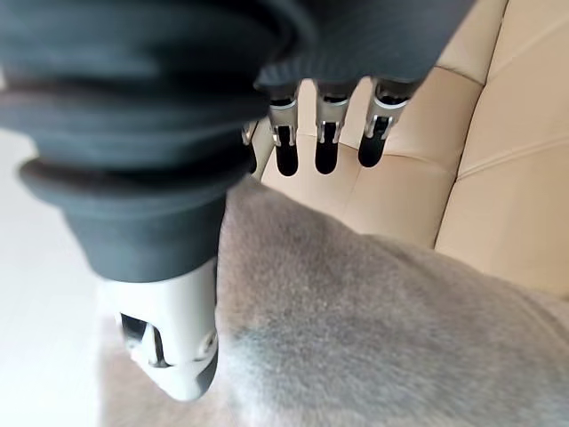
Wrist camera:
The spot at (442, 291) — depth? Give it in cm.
11.5 cm
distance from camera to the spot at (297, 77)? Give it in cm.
7.4 cm
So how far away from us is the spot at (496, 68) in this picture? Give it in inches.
18.5 in
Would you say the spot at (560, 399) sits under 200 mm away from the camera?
Yes
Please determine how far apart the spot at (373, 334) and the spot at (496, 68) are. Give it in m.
0.585 m
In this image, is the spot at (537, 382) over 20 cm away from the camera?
No
